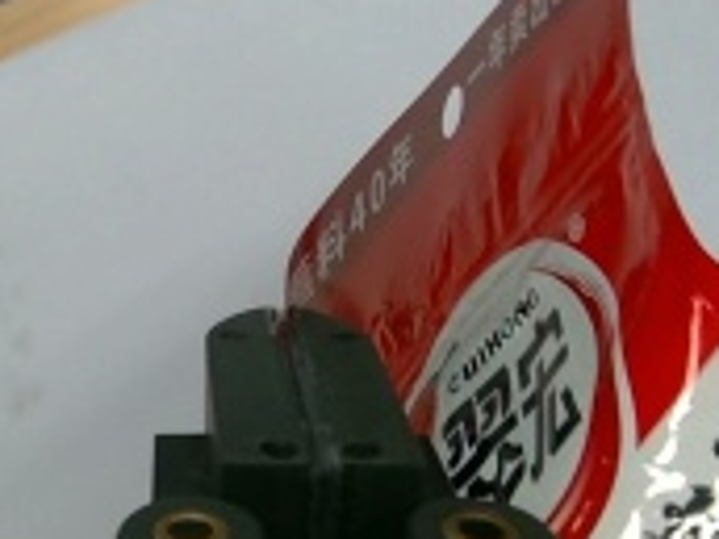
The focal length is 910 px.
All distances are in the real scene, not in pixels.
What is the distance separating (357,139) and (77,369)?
0.442 feet

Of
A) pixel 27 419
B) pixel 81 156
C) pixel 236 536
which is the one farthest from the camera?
pixel 81 156

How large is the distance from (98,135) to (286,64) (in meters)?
0.082

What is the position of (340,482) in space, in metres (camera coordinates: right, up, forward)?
(-0.002, -0.019, 0.080)

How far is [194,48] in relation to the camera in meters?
0.388

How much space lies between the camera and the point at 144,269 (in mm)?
298

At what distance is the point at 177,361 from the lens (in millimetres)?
271

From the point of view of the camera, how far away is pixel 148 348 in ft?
0.899

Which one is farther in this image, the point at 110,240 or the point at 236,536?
the point at 110,240

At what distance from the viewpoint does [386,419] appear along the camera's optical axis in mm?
90

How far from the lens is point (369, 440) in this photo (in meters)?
0.085

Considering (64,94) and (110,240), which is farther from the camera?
(64,94)

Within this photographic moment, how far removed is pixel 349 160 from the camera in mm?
332

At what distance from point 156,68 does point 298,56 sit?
5.9cm

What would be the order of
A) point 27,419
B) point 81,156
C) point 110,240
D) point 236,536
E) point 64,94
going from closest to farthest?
point 236,536 → point 27,419 → point 110,240 → point 81,156 → point 64,94

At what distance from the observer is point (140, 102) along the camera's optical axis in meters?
0.364

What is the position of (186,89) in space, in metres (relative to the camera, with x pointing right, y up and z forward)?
(-0.071, 0.073, 0.368)

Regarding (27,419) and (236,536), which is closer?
(236,536)

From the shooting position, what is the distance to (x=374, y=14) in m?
0.397

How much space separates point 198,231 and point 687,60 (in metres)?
0.189

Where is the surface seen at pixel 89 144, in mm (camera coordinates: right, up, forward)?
(-106, 49, 347)

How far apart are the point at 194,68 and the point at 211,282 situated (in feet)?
0.402
